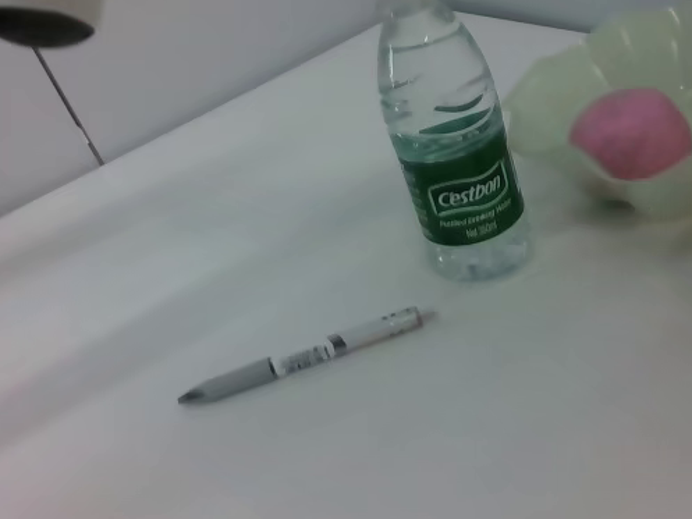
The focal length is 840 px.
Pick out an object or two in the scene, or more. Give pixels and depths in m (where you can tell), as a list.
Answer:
- pale green fruit plate [674,93]
- pink peach [631,135]: 0.449 m

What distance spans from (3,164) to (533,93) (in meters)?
0.512

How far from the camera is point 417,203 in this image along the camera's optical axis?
18.03 inches

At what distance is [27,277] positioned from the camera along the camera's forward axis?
673 mm

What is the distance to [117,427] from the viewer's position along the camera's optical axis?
0.473m

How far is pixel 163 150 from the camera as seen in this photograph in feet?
2.655

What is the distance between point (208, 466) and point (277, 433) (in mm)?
37

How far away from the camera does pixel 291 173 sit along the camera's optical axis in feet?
2.224

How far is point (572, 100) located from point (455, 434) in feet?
0.859

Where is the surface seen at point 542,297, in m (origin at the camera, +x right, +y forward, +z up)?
(0.104, 0.445, -0.020)

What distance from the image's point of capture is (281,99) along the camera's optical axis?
32.37 inches

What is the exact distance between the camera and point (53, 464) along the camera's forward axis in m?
0.466

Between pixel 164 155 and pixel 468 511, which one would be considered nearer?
pixel 468 511

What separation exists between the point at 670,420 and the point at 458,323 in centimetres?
12.8

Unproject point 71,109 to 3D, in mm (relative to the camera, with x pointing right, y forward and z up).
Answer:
(-259, 811, 142)

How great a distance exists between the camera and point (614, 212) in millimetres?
486

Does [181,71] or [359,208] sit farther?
[181,71]

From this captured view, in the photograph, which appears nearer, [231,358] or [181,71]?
[231,358]
